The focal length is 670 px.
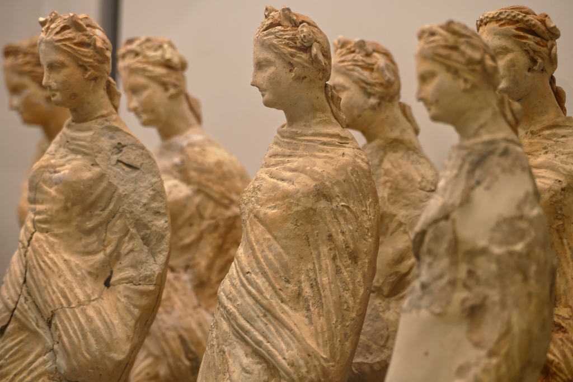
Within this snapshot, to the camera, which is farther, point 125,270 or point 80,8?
point 80,8

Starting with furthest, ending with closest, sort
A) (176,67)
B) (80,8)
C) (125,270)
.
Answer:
1. (80,8)
2. (176,67)
3. (125,270)

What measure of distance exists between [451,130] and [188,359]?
1.87 meters

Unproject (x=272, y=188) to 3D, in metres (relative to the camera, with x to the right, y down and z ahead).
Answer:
(-0.05, -0.01, 2.30)

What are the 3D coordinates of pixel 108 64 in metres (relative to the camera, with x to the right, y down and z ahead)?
(-0.80, -0.57, 2.99)

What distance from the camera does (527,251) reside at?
163cm

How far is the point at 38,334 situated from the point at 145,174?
2.57 feet

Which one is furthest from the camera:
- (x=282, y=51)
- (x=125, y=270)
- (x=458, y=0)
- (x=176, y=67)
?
(x=176, y=67)

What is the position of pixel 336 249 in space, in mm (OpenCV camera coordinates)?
(166, 195, 2232)

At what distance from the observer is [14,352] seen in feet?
8.92

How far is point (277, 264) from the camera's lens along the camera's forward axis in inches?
87.6

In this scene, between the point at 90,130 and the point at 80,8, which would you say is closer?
the point at 90,130

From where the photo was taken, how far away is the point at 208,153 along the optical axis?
3.82m

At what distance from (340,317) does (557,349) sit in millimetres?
775

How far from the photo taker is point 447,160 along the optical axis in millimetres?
1740

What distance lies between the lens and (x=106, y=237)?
2.80 meters

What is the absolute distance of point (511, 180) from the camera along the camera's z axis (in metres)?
1.65

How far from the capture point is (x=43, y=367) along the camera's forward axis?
105 inches

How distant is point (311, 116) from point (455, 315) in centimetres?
100

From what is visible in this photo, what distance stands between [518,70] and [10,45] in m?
3.40

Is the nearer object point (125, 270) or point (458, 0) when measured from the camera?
point (125, 270)

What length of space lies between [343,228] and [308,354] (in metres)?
0.43

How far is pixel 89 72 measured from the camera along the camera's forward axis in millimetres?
2873
